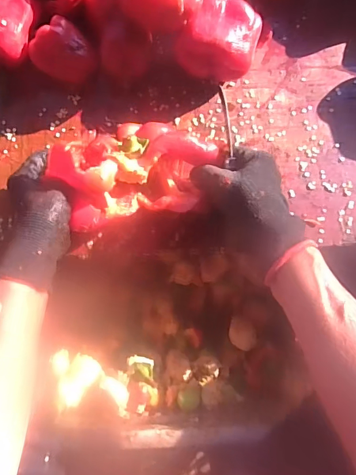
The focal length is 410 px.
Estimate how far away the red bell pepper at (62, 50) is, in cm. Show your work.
Edges: (37, 29), (87, 79)
Actual size ~ 8.2 cm
Apparent size = sqrt((87 - 37)**2 + (79 - 29)**2) = 71 px
Distance = focal length * actual size / apparent size = 410 * 8.2 / 71 = 47.4 cm
